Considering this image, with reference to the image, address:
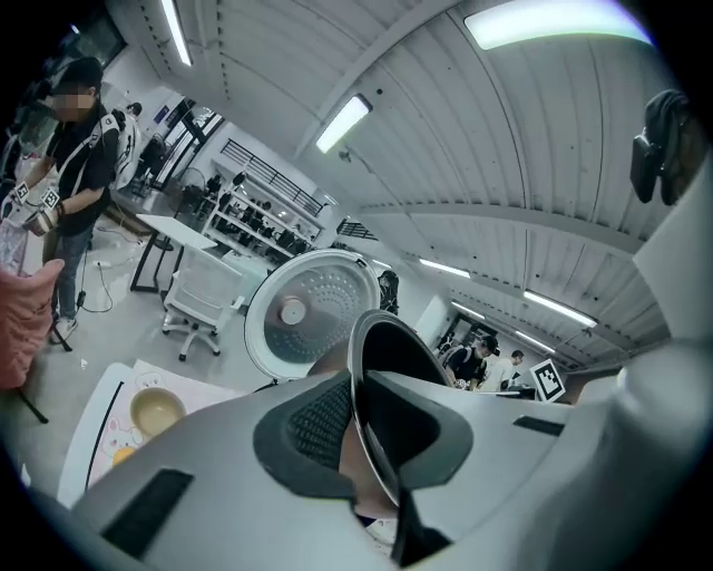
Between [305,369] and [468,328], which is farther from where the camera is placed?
[468,328]

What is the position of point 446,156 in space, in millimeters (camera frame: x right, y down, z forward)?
(982, -1437, 1424)

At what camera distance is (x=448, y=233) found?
2.773 metres

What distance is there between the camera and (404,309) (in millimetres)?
4470

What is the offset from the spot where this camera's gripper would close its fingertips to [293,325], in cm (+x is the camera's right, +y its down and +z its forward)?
(-11.4, 0.8, 16.5)

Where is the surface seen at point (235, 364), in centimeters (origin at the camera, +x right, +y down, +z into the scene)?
(-111.6, 70.1, 130.2)

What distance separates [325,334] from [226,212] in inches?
143.64

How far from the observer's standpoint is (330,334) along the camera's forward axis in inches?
13.27

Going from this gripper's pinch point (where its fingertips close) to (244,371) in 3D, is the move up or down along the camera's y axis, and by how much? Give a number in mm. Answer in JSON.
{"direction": "down", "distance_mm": 712}

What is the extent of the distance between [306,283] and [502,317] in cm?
565.5

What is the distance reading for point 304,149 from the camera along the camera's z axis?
102.70 inches

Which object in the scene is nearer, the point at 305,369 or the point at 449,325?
the point at 305,369

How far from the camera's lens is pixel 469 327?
4475mm

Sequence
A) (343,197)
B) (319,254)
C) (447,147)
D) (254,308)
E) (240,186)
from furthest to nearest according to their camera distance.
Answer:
(343,197) → (240,186) → (447,147) → (319,254) → (254,308)

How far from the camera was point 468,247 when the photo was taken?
273.5 cm

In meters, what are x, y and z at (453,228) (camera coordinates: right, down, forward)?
(1.658, -1.028, 2.523)

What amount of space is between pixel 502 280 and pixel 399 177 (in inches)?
112.62

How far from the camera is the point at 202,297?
37.63 inches

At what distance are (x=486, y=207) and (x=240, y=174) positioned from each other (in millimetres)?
3585

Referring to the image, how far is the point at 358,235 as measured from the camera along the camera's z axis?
4.520m

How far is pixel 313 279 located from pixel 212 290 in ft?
3.812

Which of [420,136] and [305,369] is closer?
[305,369]

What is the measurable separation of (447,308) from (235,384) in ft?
16.297

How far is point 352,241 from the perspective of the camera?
4.533 m

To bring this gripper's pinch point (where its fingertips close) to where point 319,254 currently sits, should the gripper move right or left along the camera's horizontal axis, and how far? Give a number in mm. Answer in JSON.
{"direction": "left", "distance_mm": 62}

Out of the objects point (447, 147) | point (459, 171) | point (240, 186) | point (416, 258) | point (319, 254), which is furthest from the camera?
point (416, 258)

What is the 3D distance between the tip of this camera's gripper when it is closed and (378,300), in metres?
0.262
